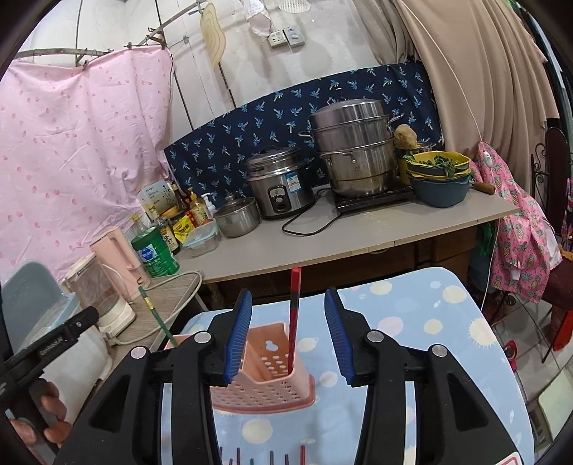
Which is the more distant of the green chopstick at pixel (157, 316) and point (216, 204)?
Looks like point (216, 204).
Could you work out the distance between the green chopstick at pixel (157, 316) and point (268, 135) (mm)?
I'd say 937 mm.
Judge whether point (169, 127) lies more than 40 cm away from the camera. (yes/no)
yes
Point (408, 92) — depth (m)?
Maybe 0.725 m.
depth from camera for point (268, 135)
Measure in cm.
Its depth is about 97.6 cm.
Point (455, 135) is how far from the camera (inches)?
The camera is 27.8 in from point (455, 135).
